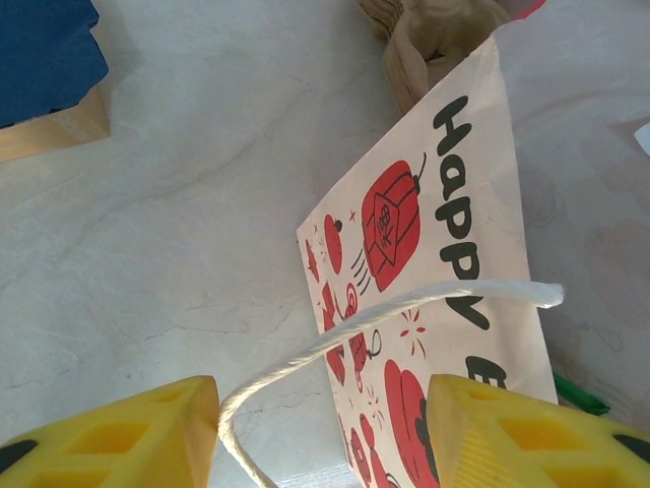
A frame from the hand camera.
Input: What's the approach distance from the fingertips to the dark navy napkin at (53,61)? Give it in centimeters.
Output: About 29.6 centimeters along the axis.
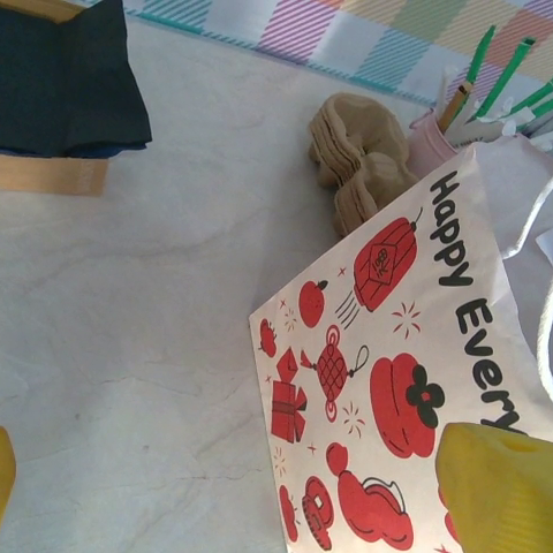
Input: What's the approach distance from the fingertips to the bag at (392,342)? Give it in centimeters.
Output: About 14.7 centimeters along the axis.
